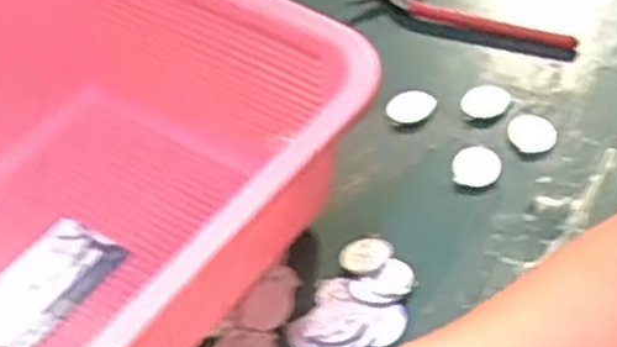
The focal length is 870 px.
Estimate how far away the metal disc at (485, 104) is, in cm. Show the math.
Opposite edges: (460, 102), (511, 102)
True size ≈ 2.8 cm
Apparent size = 511 − 460 = 51 px
Depth = focal length × true size ÷ apparent size = 870 × 2.8 ÷ 51 = 47.8 cm
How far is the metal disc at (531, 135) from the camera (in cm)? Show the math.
Opposite edges: (507, 134), (557, 134)
True size ≈ 2.7 cm
Apparent size = 557 − 507 = 50 px
Depth = focal length × true size ÷ apparent size = 870 × 2.7 ÷ 50 = 47.0 cm
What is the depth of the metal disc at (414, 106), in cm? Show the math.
Opposite edges: (385, 107), (436, 107)
True size ≈ 2.8 cm
Apparent size = 436 − 385 = 51 px
Depth = focal length × true size ÷ apparent size = 870 × 2.8 ÷ 51 = 47.8 cm
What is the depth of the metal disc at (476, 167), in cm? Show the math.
Opposite edges: (451, 167), (502, 167)
True size ≈ 2.6 cm
Apparent size = 502 − 451 = 51 px
Depth = focal length × true size ÷ apparent size = 870 × 2.6 ÷ 51 = 44.4 cm
